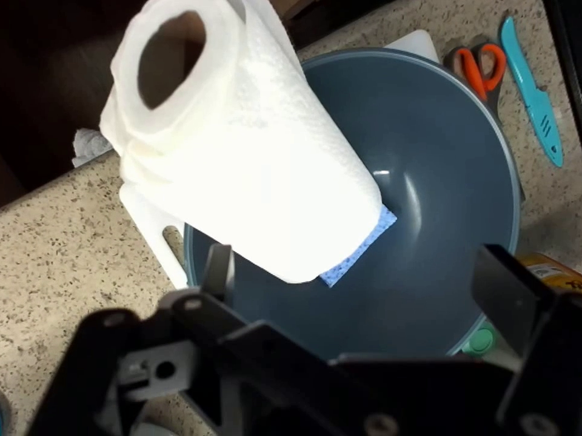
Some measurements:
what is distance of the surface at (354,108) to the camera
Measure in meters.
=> 0.415
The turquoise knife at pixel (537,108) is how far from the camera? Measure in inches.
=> 21.2
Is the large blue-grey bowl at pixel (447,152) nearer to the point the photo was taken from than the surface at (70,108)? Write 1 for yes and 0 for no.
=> 1
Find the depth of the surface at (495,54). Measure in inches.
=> 19.9
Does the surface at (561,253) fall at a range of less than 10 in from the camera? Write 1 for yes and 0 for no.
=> 0
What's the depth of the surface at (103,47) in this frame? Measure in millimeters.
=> 1131
